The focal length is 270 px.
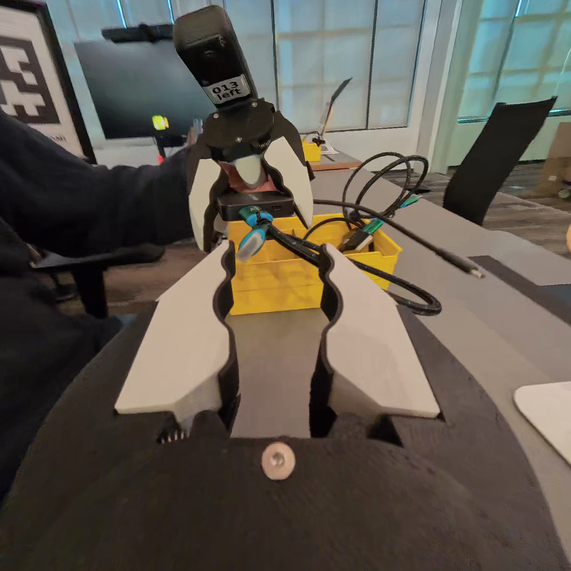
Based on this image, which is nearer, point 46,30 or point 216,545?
point 216,545

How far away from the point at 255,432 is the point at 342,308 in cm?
25.4

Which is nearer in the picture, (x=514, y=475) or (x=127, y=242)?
(x=514, y=475)

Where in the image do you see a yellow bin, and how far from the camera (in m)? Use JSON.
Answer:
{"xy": [304, 274], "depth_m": 0.426}

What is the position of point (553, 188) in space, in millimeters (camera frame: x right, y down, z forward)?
(3131, -1159, 3275)

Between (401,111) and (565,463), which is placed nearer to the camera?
(565,463)

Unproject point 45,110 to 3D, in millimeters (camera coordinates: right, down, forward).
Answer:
(-530, -386, 566)

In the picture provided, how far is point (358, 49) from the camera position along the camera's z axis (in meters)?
4.132

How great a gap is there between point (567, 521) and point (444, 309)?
10.80 inches

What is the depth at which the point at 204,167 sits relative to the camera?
0.837 feet

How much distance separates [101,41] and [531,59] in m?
5.974

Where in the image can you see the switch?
(254, 207)

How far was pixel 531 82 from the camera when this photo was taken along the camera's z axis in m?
4.312

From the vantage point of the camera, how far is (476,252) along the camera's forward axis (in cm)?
63.2

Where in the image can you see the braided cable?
(304, 246)

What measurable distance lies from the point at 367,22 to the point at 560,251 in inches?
166.92

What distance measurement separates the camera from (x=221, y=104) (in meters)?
0.264

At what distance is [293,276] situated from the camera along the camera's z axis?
42.7 centimetres

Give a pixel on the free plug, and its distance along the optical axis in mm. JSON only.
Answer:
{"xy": [250, 243], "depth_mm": 147}

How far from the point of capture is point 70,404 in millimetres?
62

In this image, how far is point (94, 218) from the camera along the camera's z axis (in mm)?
396
